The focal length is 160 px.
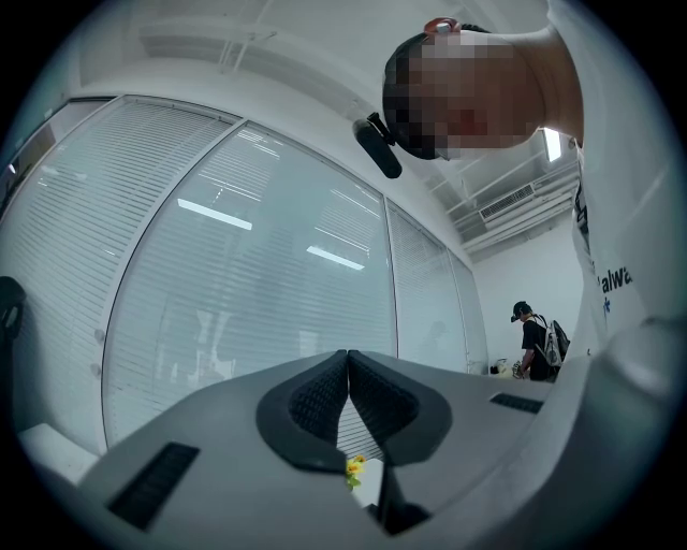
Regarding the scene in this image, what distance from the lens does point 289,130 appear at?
79.1 centimetres

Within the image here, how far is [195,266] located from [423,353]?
1.079m

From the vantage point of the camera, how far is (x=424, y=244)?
4.242ft

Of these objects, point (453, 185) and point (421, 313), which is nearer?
point (421, 313)

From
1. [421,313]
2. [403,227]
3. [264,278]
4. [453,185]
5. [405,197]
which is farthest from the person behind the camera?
[453,185]

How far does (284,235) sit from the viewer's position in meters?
0.580

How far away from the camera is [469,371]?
3.704 feet

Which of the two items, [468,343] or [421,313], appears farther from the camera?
[468,343]

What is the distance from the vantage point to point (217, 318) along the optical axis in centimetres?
36.9

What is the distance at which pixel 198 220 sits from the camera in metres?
0.400

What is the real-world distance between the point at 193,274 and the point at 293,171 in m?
0.649

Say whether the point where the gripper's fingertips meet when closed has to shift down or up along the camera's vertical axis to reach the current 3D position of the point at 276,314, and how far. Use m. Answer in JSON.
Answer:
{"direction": "down", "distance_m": 0.076}

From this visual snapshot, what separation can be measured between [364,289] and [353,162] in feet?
3.173

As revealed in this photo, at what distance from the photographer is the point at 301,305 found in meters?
0.531

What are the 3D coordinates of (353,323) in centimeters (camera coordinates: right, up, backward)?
(3.7, -20.3, -62.6)

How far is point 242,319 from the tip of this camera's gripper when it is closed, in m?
0.432

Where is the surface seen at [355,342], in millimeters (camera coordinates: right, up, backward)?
(45, -271, -603)

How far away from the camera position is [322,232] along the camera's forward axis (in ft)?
2.265

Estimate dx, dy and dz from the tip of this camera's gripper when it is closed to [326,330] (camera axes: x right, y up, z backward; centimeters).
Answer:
(-7.0, -15.1, -44.4)

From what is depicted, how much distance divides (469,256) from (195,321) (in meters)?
3.243

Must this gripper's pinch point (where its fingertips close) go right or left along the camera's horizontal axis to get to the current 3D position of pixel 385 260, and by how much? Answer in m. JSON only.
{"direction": "right", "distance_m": 0.223}

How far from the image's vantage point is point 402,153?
1.758 meters

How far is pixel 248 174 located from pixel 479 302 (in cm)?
285.0

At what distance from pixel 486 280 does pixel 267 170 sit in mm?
2959

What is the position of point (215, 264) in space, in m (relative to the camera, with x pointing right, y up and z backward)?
(-0.383, 0.024, -0.406)

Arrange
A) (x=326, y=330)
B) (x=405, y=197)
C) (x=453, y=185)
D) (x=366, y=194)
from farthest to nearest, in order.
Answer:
(x=453, y=185) > (x=405, y=197) > (x=366, y=194) > (x=326, y=330)
